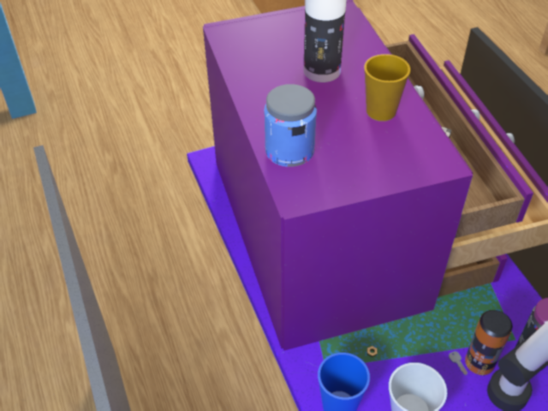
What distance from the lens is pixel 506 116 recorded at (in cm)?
165.0

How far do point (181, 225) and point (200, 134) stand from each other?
0.46 metres

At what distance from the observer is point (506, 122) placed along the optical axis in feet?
5.43

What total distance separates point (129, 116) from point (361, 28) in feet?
5.36

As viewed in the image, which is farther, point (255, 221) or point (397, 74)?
point (255, 221)

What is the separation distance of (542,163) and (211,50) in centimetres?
79.5

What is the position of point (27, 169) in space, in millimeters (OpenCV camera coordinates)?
(-900, -130, 2576)

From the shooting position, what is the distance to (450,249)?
1.19m

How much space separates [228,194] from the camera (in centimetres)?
150.4

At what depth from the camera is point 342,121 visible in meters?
1.14

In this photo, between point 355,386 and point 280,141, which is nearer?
point 280,141

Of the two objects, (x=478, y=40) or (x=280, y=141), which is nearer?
(x=280, y=141)

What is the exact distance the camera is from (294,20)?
132.5 cm

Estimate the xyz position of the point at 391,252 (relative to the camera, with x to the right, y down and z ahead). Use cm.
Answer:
(19.0, 7.5, 113.8)

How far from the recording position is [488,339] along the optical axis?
1146 mm

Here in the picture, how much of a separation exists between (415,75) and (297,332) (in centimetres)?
59.6

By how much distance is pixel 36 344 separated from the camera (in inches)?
82.26
